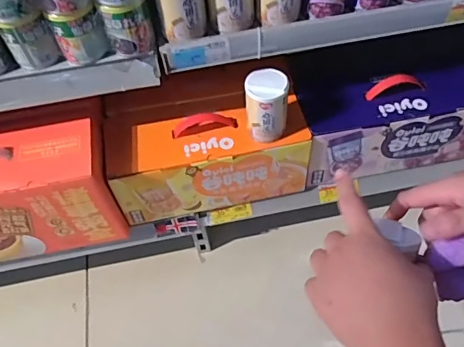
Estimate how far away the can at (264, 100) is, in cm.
67.3
